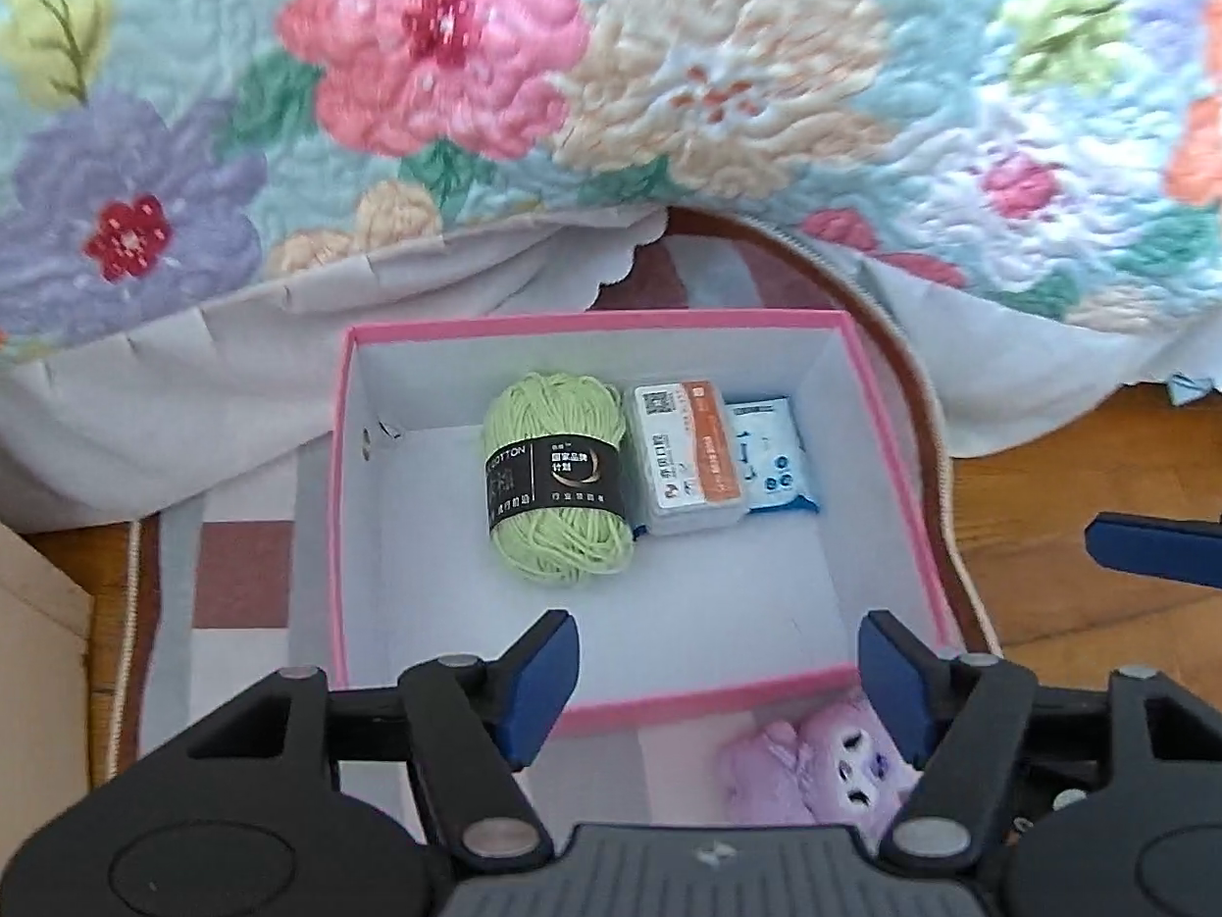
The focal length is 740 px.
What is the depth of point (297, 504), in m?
0.388
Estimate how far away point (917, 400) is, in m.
0.463
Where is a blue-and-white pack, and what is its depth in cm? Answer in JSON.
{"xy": [774, 474], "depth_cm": 45.0}
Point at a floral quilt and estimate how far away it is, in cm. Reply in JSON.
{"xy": [607, 67], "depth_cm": 27.5}
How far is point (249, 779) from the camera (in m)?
0.060
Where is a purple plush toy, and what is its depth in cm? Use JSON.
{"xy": [808, 773], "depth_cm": 35.6}
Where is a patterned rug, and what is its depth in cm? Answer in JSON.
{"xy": [234, 557], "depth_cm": 36.2}
